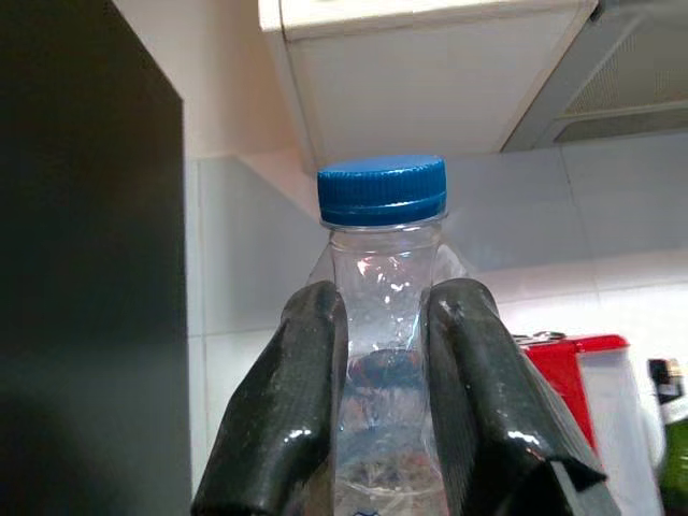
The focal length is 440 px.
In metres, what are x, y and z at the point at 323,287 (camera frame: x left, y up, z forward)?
(0.005, -0.006, 0.095)

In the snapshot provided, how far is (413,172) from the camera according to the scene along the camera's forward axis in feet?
0.292

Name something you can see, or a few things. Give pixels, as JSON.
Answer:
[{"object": "clear plastic bottle", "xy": [382, 259]}]

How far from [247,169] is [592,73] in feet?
1.613

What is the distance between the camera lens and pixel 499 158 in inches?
27.05

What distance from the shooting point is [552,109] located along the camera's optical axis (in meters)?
0.563

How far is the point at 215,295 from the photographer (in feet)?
2.163

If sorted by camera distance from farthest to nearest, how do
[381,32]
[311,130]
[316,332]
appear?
[311,130] → [381,32] → [316,332]

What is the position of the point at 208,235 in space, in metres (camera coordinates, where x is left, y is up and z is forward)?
(0.213, 0.038, 0.681)

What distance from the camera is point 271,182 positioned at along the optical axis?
27.36 inches

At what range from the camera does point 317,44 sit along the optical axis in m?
0.400

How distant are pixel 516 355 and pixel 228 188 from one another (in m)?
0.678

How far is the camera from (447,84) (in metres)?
0.483

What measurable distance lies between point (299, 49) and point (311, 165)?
0.861ft

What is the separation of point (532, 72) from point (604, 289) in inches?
13.30

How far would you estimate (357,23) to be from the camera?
14.91 inches

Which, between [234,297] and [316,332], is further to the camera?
[234,297]

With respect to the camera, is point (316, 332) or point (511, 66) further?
point (511, 66)
